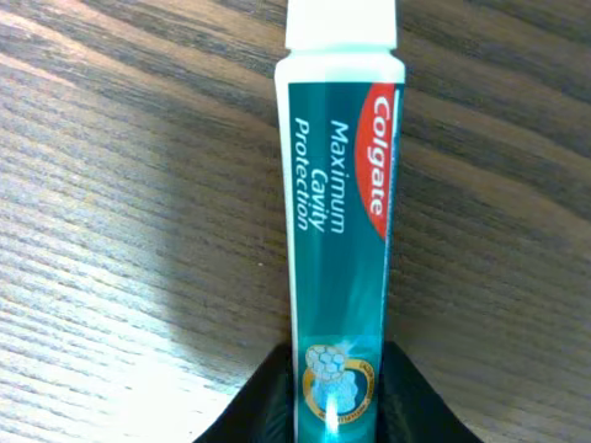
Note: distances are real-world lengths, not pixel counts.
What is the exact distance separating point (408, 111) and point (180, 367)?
82 millimetres

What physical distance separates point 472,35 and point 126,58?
0.242 ft

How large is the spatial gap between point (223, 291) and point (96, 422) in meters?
0.05

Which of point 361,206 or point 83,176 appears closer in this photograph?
point 361,206

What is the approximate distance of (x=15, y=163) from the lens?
9.5cm

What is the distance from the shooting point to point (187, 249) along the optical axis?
0.314 ft

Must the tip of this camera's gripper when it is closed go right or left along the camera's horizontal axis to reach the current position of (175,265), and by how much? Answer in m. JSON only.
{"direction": "left", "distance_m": 0.035}

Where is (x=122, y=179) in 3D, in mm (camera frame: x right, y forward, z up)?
(-39, 94, 10)

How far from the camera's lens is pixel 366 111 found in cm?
6.2

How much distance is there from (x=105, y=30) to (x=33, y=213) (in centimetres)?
4.5

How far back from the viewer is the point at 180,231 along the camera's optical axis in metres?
0.10

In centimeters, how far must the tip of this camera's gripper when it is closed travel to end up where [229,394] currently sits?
2.6

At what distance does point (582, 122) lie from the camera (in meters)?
0.08

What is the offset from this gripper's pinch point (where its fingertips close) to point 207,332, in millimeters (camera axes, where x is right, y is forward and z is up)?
(-28, 5, 7)

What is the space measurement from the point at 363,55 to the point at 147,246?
0.07 meters

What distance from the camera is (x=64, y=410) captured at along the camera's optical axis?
0.11m

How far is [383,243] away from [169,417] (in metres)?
0.08

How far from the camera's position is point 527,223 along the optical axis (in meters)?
0.09

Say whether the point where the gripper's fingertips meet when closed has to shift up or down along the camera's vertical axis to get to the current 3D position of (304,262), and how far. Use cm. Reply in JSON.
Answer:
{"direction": "up", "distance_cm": 2.7}

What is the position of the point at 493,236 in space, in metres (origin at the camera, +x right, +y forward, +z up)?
(0.046, 0.089, -0.004)

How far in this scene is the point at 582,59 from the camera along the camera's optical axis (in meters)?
0.08

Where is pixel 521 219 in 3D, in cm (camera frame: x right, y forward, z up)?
(5.2, 8.8, 0.0)

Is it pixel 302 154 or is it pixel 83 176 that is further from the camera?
pixel 83 176

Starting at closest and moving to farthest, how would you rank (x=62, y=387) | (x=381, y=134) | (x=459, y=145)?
(x=381, y=134), (x=459, y=145), (x=62, y=387)

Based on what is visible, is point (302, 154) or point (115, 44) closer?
point (302, 154)

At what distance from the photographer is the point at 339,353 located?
0.237 feet

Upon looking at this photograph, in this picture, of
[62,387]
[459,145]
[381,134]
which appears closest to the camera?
[381,134]
